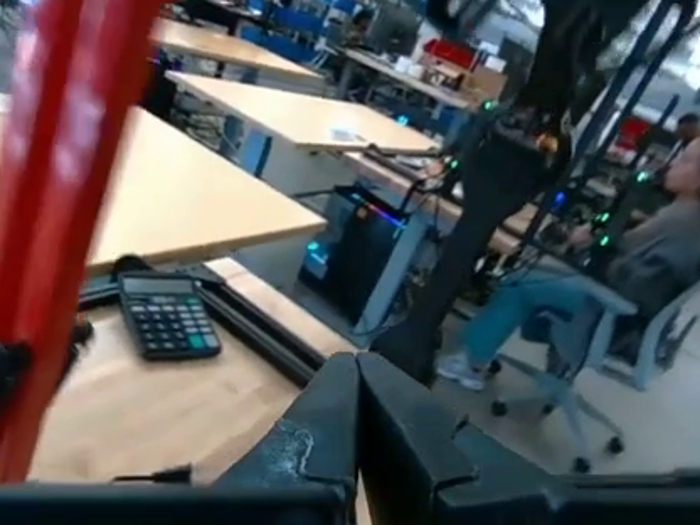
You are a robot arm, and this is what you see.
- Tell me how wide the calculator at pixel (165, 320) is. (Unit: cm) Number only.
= 12.0
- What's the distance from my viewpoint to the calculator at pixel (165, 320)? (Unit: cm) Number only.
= 76.1
